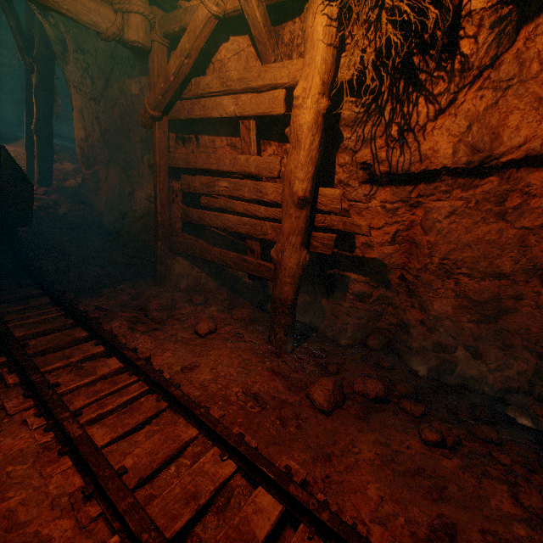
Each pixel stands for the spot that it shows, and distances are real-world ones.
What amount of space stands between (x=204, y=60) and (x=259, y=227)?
2570mm

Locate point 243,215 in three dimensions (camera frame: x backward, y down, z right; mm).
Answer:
(-4465, -914, -467)

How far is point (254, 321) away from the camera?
166 inches

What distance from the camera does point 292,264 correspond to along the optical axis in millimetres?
3141

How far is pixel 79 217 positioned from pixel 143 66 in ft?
12.8

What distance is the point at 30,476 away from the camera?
67.2 inches

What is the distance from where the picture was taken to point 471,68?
2.26m

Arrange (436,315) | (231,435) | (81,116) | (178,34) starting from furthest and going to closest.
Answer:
(81,116) → (178,34) → (436,315) → (231,435)

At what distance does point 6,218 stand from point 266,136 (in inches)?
168

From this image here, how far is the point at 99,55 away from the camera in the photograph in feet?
17.0

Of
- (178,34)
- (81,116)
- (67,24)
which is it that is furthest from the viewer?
(81,116)

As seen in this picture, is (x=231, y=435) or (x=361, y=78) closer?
(x=231, y=435)

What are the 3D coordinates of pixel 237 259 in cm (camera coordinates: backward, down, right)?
(-393, -18, -50)

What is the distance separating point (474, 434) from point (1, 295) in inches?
233

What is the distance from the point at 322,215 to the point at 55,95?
7654mm

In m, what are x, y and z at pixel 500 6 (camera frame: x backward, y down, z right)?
(-2.00, -1.95, 1.68)

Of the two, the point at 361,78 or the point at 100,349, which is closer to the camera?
the point at 361,78

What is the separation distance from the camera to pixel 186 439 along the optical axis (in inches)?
82.3

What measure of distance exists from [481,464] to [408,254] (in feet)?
6.85

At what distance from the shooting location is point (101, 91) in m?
5.39

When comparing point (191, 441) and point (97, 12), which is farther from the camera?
point (97, 12)

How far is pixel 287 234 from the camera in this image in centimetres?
310

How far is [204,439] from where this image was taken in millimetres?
2139
